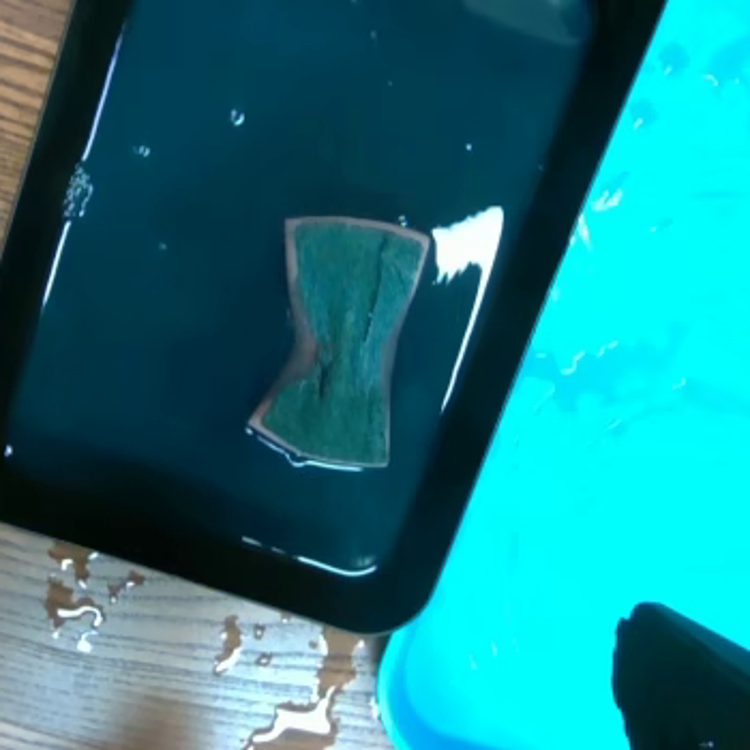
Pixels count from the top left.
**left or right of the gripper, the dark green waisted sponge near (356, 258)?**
right

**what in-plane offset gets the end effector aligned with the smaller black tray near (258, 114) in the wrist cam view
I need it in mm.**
9 to the left; 49 up

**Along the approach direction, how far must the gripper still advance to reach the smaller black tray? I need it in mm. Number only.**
216

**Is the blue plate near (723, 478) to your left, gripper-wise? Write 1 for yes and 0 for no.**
0

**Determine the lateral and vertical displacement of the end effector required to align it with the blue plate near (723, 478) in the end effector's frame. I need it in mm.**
188 to the right; 93 down

